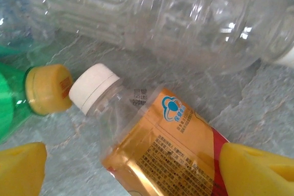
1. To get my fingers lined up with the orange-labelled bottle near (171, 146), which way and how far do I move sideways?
About 1.8 centimeters to the right, I think.
